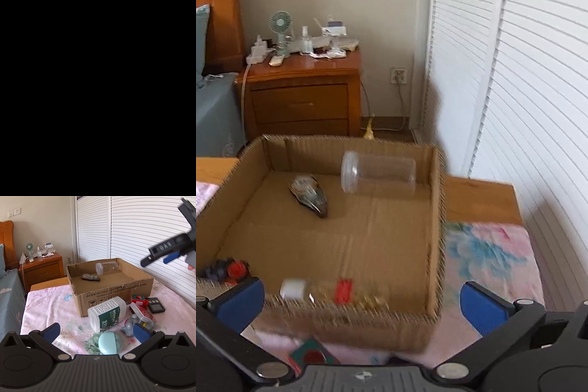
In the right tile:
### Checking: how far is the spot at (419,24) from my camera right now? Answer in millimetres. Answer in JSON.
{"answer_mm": 1291}

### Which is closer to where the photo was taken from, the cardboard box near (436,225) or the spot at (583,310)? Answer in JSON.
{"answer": "spot at (583,310)"}

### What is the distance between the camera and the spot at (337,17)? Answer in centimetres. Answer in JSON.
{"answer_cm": 123.1}

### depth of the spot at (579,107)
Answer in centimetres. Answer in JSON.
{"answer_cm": 38.3}

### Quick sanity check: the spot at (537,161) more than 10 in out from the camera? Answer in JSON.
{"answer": true}

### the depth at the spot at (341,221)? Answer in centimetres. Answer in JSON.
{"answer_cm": 36.7}

